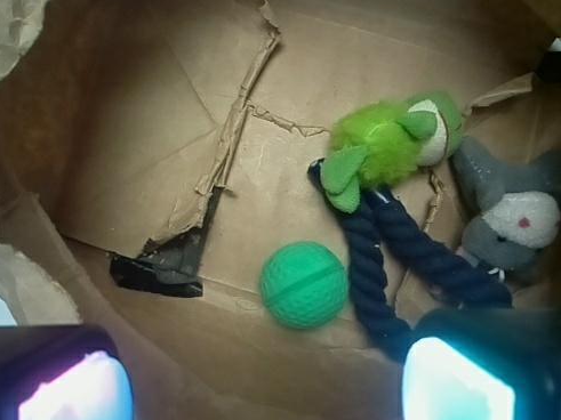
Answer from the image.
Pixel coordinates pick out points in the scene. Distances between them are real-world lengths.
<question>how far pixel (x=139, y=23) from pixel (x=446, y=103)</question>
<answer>16.9 cm</answer>
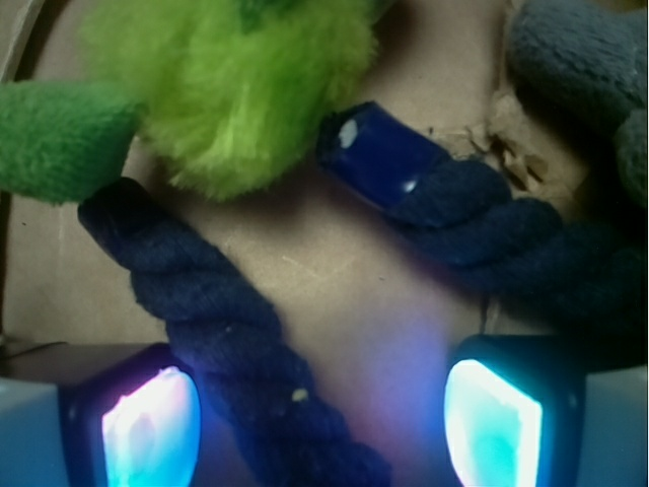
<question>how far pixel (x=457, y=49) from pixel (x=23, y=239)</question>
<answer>10.1 cm</answer>
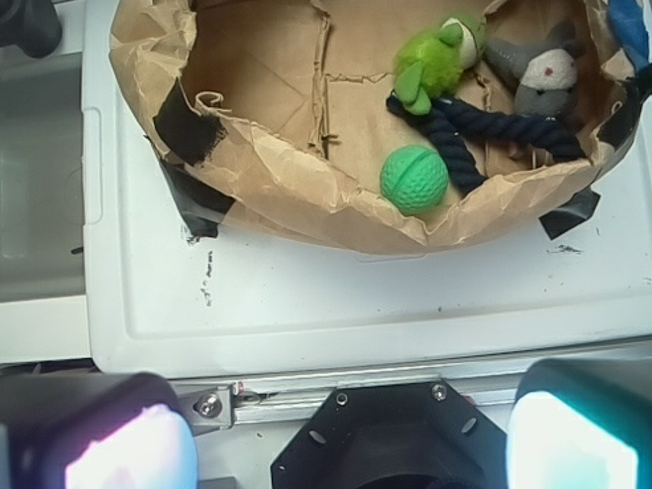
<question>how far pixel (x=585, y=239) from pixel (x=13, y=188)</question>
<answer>48.1 cm</answer>
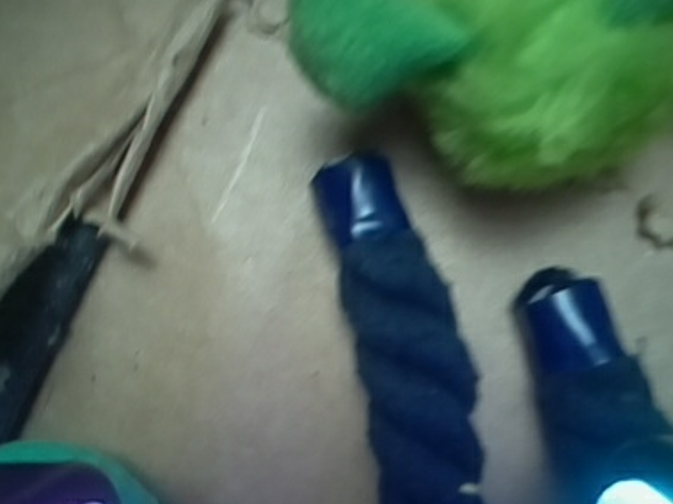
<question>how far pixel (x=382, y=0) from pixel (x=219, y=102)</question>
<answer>4.0 cm</answer>
